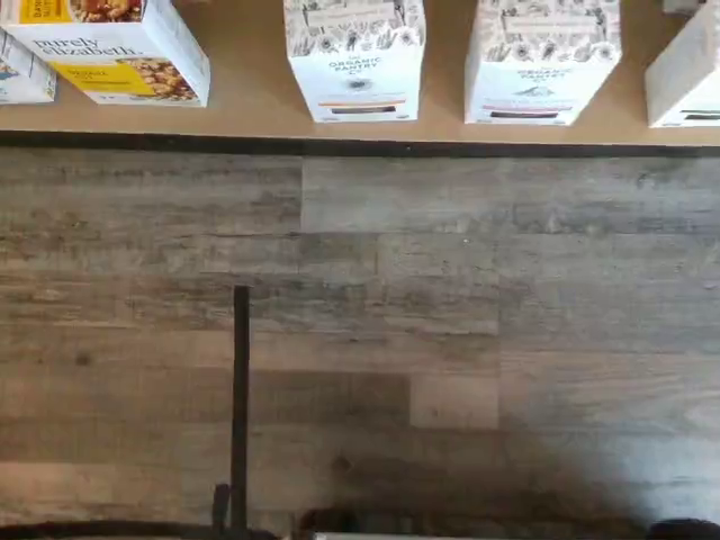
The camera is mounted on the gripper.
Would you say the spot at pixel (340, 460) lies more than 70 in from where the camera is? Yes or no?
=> no
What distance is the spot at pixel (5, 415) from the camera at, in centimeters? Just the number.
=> 84.3
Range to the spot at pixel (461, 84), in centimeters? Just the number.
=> 78.0
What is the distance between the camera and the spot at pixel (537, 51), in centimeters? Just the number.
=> 59.3
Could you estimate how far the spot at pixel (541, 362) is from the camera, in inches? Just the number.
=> 31.9
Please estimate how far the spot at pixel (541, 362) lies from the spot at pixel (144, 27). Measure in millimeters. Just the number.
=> 556
